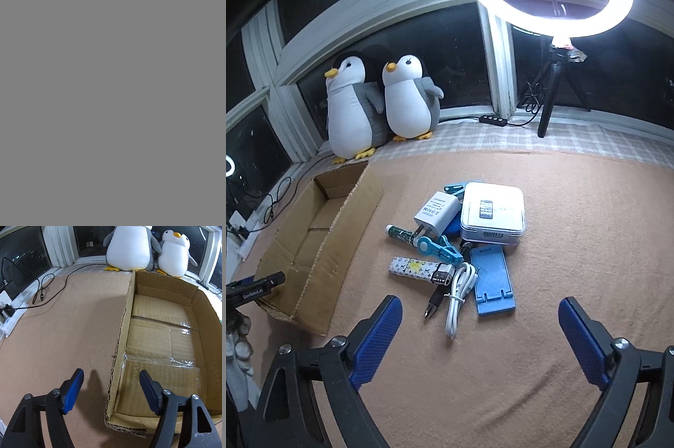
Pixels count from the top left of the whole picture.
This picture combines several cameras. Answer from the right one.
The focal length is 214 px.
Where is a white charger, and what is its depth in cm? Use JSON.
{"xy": [437, 210], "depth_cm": 23.6}
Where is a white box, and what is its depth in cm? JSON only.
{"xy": [494, 212], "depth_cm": 23.0}
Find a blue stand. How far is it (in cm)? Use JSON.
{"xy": [492, 283], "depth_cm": 21.1}
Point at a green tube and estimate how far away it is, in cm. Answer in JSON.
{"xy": [399, 234], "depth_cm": 25.5}
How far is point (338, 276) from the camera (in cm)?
22.4
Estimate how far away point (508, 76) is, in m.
0.363
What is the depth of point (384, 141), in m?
0.462
